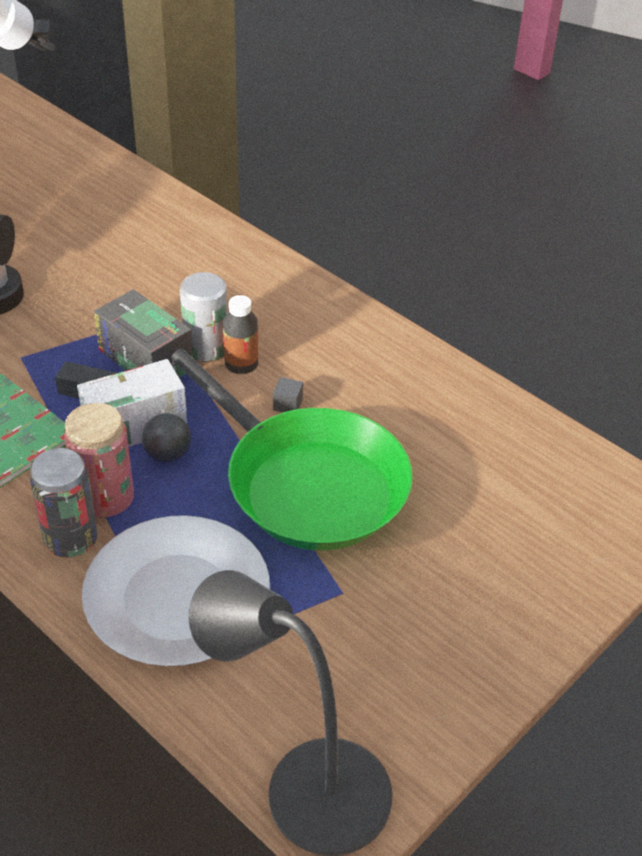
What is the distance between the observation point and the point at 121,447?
146.2 centimetres

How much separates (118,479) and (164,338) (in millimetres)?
263

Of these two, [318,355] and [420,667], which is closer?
[420,667]

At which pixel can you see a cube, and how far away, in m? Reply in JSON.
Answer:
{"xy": [287, 394], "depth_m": 1.656}

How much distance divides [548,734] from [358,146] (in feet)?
6.510

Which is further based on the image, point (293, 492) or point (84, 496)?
point (293, 492)

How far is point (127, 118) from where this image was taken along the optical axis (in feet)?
9.684

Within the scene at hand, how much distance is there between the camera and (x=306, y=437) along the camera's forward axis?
1.629 meters

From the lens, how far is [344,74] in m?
3.816

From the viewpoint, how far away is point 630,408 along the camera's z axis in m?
2.740

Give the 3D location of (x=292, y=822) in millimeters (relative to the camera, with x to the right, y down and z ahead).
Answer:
(-29, 410, 1223)

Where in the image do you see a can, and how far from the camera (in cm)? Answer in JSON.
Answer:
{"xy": [205, 313], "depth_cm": 168.3}

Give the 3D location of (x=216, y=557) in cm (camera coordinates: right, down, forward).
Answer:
(-13.1, 16.2, 148.0)

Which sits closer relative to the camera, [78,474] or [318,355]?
[78,474]

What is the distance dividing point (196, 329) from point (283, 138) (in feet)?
6.453

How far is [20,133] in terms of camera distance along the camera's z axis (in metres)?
2.187

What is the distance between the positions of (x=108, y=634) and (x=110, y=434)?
241 millimetres

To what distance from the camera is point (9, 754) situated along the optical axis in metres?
2.068

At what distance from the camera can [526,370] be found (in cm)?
282.3
